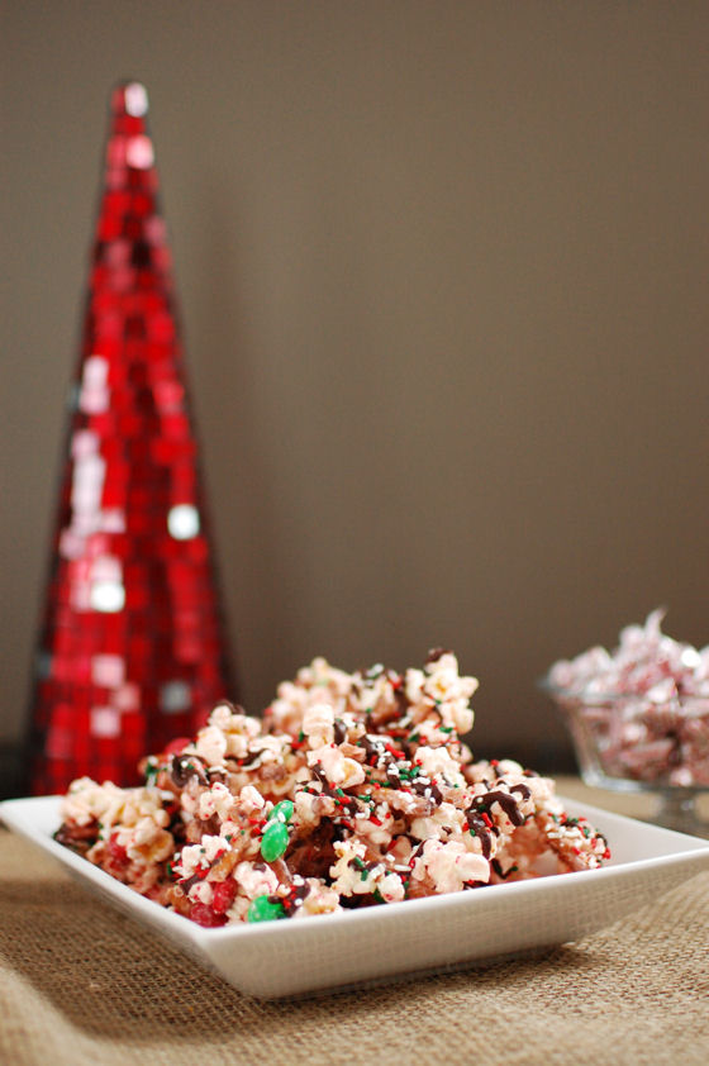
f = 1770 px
the popcorn located at (331, 803) to the red mosaic cone tree located at (125, 508) straight line	300 mm
the surface at (317, 629) to the surface at (3, 14) straight line	377 mm
the surface at (693, 384) to the surface at (27, 42) straight line	418 mm
closest to lens, the red mosaic cone tree located at (125, 508) or the popcorn	the popcorn
depth of the surface at (317, 629)	990 mm
depth reading for the surface at (693, 384)	1015 mm
the surface at (3, 14) depth estimate	955 mm
